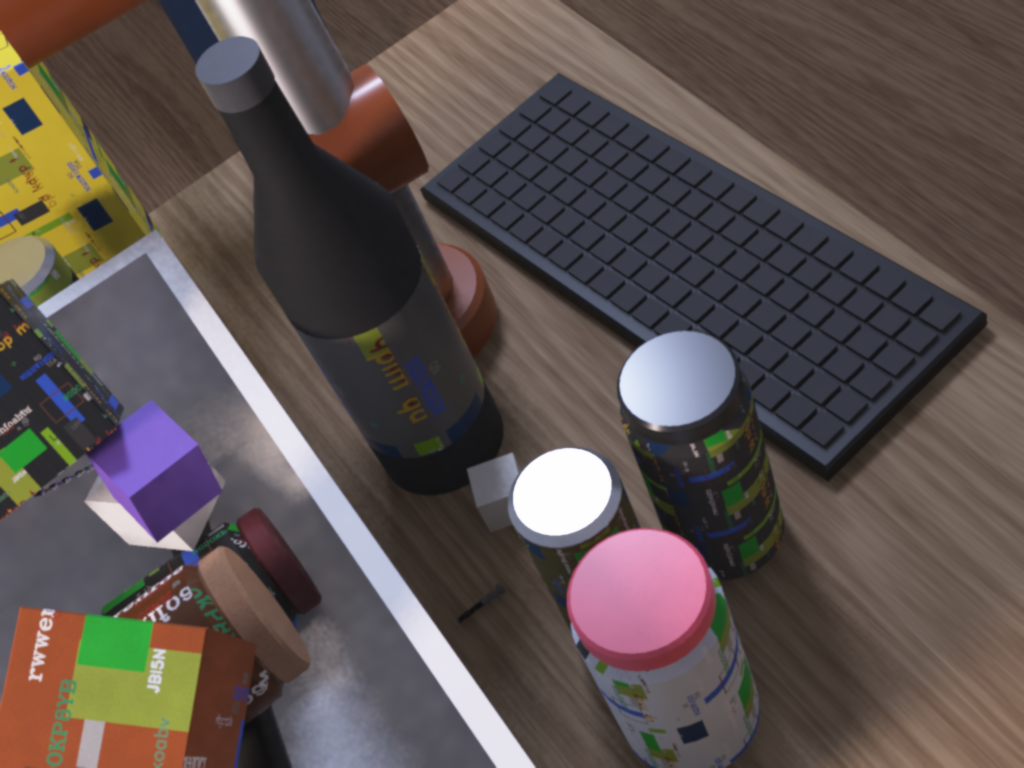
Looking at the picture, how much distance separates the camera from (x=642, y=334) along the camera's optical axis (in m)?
0.853

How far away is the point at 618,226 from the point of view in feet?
2.967

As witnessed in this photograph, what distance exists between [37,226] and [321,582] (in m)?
0.302

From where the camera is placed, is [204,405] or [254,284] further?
[254,284]

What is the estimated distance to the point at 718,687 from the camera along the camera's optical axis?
64.2 centimetres

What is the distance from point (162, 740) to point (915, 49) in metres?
1.874

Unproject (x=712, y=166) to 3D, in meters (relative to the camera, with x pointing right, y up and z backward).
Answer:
(0.126, 0.136, -0.916)

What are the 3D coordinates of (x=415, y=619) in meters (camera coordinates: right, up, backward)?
(-0.039, -0.096, -0.597)

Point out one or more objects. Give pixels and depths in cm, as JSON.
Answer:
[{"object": "keyboard", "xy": [707, 266], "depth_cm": 86.6}, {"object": "block", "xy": [494, 489], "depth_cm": 80.1}]

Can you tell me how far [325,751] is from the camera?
0.763 meters

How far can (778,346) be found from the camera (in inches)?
32.18

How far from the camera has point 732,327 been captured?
837 millimetres

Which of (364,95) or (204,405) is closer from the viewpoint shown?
(364,95)

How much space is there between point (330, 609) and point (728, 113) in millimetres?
1530

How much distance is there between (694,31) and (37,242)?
162.7cm

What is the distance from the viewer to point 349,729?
76.7 cm

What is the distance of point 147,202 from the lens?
244.0cm

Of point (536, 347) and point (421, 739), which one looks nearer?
point (421, 739)
